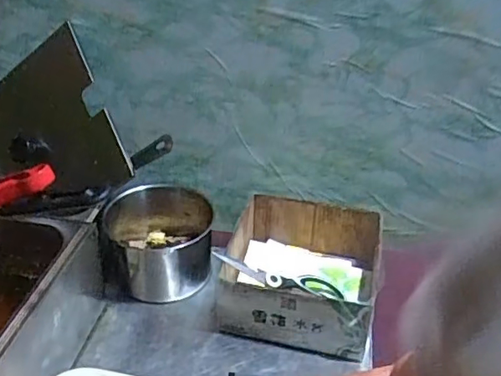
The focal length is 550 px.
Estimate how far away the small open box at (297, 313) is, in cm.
82.2
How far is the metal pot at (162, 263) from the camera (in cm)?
90.1
